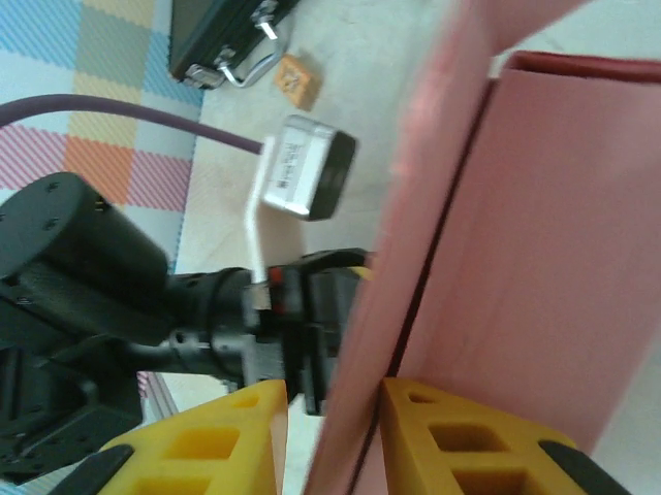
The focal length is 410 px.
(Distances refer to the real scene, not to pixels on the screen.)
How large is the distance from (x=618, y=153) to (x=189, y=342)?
18.5 cm

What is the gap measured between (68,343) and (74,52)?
0.515m

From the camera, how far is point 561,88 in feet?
0.244

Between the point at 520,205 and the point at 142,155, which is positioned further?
the point at 142,155

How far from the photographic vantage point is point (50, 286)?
0.497 feet

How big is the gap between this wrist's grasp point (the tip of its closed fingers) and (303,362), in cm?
8.1

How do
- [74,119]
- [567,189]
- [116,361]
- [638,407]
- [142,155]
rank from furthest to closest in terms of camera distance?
[142,155]
[74,119]
[116,361]
[638,407]
[567,189]

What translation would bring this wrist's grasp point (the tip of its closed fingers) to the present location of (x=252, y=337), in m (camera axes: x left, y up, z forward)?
(0.031, -0.001, 0.070)

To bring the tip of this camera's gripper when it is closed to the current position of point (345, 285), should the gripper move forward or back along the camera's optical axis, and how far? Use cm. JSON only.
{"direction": "forward", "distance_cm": 6.7}

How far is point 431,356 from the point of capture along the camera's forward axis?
8.9 centimetres

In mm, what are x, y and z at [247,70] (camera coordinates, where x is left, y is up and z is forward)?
(89, 204, 461)

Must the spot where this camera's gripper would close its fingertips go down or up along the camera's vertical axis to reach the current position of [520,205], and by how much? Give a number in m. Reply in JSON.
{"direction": "up", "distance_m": 0.043}

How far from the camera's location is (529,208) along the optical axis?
3.06 inches

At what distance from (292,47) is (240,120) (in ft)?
0.389

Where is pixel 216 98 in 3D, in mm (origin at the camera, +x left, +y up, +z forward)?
(148, 204, 546)

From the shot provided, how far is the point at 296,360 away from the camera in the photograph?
0.169 meters

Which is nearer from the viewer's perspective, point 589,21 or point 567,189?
point 567,189

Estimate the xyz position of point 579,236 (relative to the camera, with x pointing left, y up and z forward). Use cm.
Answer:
(-4.6, 0.2, 7.3)

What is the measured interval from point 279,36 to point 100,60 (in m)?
0.317

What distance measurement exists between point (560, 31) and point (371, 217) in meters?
0.145

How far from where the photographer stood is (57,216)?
0.511 ft

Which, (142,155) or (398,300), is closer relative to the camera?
(398,300)

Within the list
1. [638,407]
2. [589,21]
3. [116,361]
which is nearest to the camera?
[638,407]

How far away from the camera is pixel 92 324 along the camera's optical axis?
0.558ft

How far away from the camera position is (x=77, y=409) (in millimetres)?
198

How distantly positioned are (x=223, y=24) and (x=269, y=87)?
0.238 feet

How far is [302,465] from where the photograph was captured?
0.321 m
